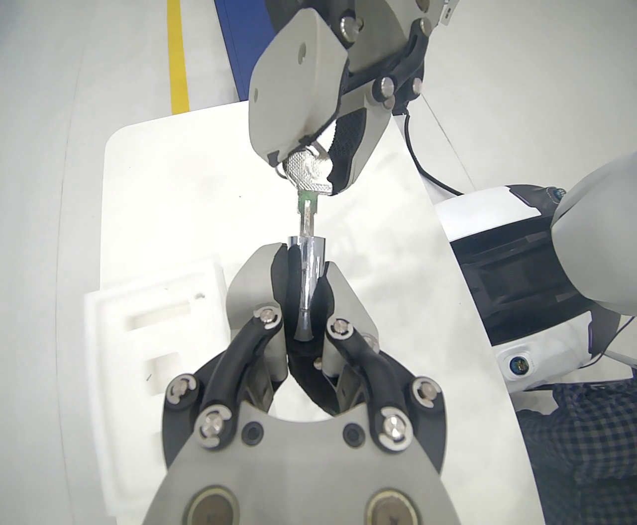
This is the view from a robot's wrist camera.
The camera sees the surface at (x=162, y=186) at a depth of 44.1cm.
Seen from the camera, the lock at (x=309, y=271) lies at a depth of 10.7cm.
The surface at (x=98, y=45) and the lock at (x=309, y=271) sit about 253.0cm from each other.
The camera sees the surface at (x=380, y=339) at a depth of 36.2cm.
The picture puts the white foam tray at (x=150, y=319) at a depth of 34.5cm.
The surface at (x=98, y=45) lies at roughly 147.7cm from the camera.
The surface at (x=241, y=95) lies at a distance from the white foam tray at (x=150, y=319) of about 107.2cm.
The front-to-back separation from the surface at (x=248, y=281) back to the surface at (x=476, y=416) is 22.3cm.
